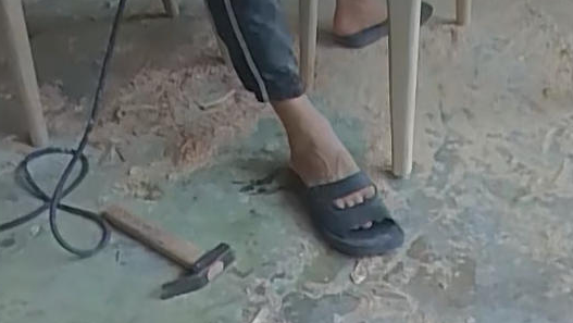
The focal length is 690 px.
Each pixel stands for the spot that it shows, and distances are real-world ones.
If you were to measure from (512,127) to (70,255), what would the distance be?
2.723ft

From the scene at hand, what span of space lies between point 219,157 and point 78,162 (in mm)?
281

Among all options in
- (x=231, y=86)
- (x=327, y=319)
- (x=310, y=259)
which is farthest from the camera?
(x=231, y=86)

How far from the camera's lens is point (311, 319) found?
0.990 meters

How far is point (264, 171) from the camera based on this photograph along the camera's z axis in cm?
128.9

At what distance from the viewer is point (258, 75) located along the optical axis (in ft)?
3.868

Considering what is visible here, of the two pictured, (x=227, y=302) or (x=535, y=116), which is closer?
(x=227, y=302)

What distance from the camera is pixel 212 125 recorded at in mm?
1456

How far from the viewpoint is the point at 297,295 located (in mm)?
1035

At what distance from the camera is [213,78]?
1.644 m

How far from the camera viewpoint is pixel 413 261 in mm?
1058

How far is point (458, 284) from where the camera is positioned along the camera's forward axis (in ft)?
3.325

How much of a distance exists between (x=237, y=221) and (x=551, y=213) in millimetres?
523

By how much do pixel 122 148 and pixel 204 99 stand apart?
21.6 cm

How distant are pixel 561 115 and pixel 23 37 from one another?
1.086 meters

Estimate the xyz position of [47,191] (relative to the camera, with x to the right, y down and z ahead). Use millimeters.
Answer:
(-450, 57, 1323)

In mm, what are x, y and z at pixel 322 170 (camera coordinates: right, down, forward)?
(62, 15, 1200)

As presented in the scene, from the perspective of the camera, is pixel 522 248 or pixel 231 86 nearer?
pixel 522 248

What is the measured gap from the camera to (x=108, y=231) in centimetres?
120.3

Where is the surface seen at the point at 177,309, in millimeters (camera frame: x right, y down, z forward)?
(-161, 219, 1041)

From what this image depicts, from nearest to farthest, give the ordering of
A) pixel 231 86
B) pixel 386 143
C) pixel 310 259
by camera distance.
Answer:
pixel 310 259 < pixel 386 143 < pixel 231 86

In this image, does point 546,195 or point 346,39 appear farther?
point 346,39

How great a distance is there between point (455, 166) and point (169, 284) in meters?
0.540
